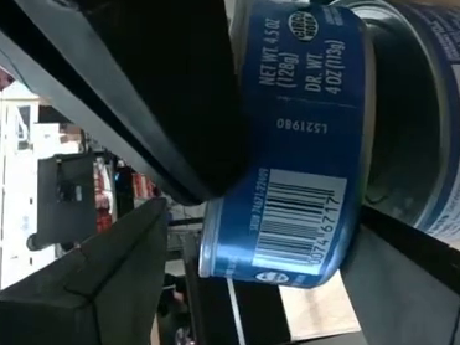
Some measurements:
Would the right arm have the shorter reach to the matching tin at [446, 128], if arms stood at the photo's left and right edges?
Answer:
Yes.
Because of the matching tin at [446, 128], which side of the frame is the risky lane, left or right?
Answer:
Right.
